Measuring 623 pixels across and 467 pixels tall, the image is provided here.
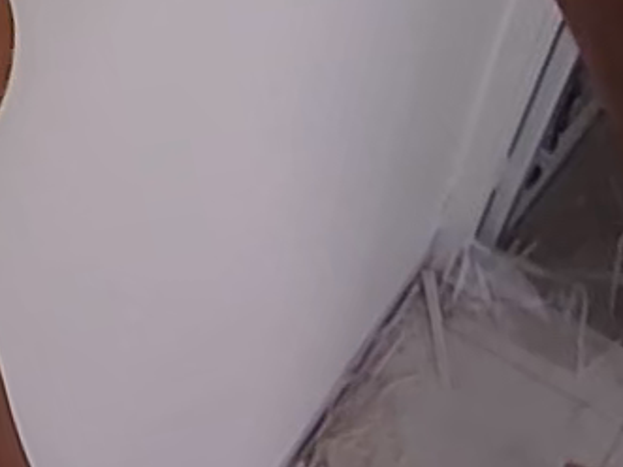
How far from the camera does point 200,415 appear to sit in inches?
61.24

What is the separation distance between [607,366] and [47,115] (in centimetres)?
91.6

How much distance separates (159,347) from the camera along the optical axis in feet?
5.027

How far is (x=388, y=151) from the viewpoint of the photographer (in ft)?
5.391

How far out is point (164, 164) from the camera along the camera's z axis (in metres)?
1.525

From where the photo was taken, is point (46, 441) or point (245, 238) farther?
point (245, 238)

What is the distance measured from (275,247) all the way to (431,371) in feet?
0.982

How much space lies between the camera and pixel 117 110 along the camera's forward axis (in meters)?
1.475

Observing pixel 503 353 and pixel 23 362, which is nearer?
pixel 23 362

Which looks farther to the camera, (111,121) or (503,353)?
(503,353)

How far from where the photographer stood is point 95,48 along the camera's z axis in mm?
1434

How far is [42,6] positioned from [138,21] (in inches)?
5.20

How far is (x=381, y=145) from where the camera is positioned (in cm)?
163.7

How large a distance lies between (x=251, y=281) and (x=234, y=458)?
0.843 feet

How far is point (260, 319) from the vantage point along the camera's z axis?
5.279 feet

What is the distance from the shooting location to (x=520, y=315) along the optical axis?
1.708 m

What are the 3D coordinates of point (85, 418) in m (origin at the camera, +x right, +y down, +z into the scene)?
(-0.307, 0.253, 1.469)

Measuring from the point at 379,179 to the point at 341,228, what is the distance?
91 mm

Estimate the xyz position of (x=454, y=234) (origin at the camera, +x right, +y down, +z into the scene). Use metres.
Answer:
(0.216, 0.002, 1.702)

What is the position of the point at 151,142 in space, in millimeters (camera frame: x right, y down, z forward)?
(-221, -127, 1507)

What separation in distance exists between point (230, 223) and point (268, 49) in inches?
9.91
